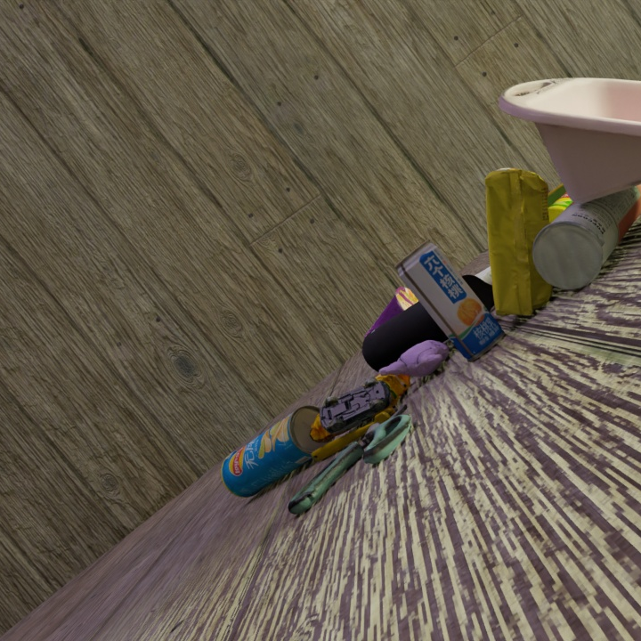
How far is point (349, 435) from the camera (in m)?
0.97
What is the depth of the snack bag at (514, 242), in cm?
96.2
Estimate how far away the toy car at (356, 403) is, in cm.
97.1
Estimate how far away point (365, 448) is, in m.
0.81
